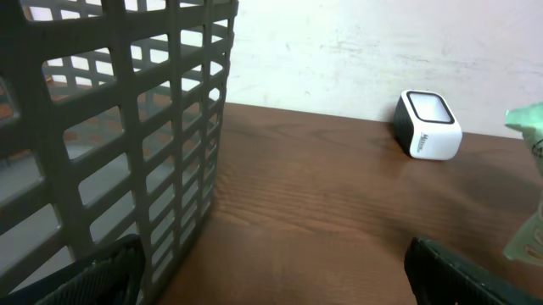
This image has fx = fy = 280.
The span of the white barcode scanner at pixel [427, 126] from edge to edge is 4.7 inches.
